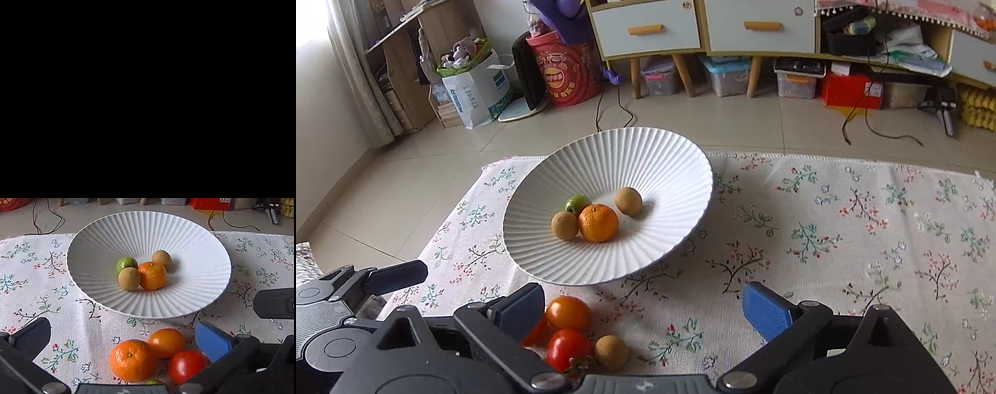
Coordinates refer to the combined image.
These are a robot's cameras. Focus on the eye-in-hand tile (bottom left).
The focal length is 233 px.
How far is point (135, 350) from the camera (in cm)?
19.1
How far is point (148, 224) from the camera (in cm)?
35.6
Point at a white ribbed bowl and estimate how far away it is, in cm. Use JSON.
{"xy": [192, 278], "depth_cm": 28.4}
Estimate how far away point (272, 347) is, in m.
0.08
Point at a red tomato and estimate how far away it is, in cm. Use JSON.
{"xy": [187, 366], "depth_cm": 18.5}
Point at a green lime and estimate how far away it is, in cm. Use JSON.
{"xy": [126, 264], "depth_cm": 28.1}
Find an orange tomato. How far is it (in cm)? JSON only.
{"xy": [166, 343], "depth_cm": 20.9}
